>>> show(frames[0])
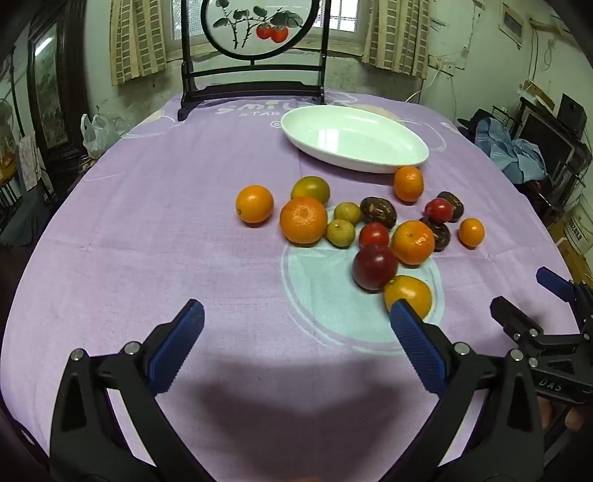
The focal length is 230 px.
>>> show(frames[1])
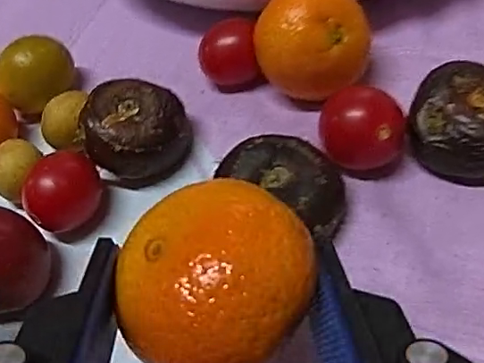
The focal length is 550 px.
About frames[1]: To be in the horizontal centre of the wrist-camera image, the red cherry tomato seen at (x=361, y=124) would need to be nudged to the left.
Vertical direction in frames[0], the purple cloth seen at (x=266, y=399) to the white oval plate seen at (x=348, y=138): up.
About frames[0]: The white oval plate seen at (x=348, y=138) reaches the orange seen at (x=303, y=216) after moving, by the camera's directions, 88 mm to the left, 158 mm down and 176 mm back.
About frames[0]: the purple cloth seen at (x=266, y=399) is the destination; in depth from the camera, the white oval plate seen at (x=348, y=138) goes closer
